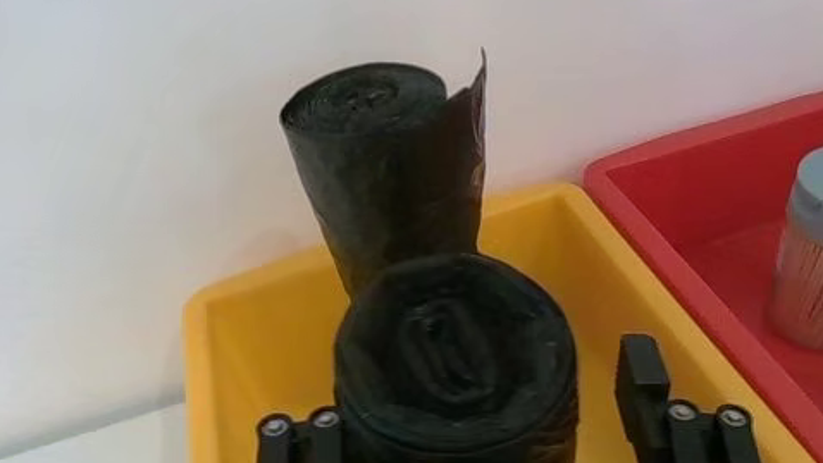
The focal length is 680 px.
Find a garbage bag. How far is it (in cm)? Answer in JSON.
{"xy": [388, 152], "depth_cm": 17.8}
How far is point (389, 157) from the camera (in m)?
0.179
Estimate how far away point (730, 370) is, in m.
0.224
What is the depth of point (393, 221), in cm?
19.4
